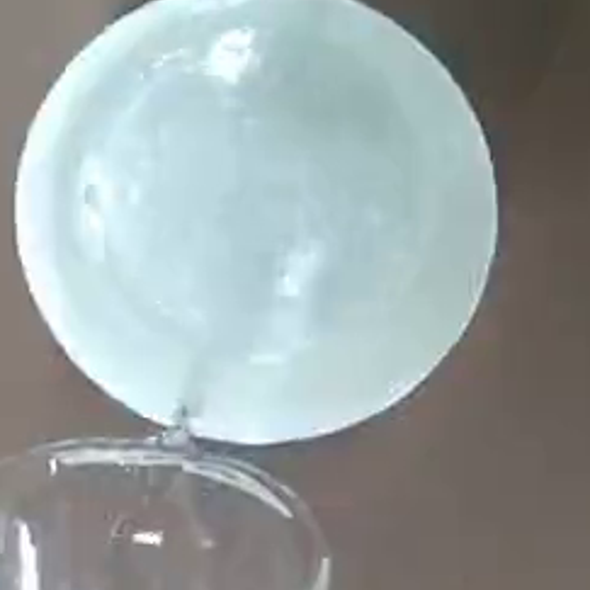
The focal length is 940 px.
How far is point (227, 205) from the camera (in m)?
0.26
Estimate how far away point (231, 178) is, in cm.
25.4
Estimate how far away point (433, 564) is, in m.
0.33
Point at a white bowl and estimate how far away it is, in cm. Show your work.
Pixel: (256, 185)
Endpoints: (18, 212), (494, 212)
Size in the image = 494 - 18 = 476 px
Real size ≈ 11.7 cm
Depth = focal length * real size / size in the image = 940 * 11.7 / 476 = 23.1 cm
